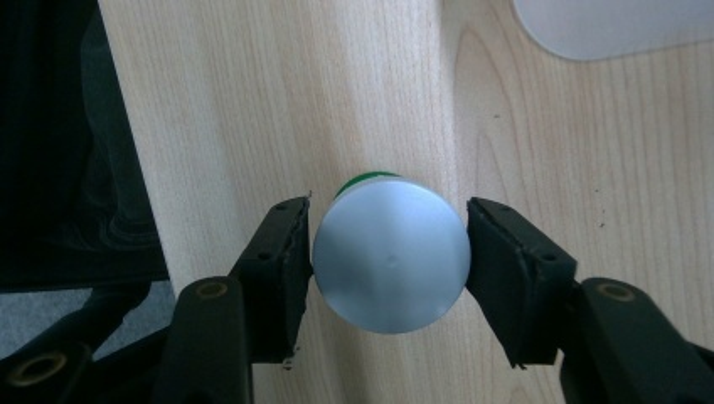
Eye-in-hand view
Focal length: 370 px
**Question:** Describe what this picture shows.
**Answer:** A black two-fingered gripper is positioned around a cylindrical object with a smooth silvery-grey round top and a bit of green at its side, on a light wooden surface.

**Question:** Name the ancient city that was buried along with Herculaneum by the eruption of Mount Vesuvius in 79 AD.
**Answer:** The city was Pompeii.

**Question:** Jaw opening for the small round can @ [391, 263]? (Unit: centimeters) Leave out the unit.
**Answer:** 3.7

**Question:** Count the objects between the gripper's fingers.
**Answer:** There is one object between the gripper's fingers.

